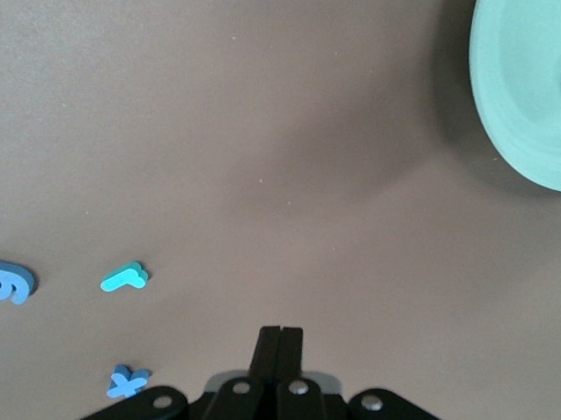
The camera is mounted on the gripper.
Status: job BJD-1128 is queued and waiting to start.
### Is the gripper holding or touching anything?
No, the gripper doesn't appear to be holding anything.

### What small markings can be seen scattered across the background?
Tiny pale specks

### How far away does the point at [82, 56] sit from the point where this was shot?
That's 23.3 centimeters.

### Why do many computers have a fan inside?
The fan moves air to keep the parts from overheating.

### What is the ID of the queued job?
The queued job's ID is BJD-1128.

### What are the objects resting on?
A flat greyish-brown surface

### If I'm looking through this camera, how far away is the pale green plate at pixel [540, 109]?
Its depth is about 26.2 centimeters.

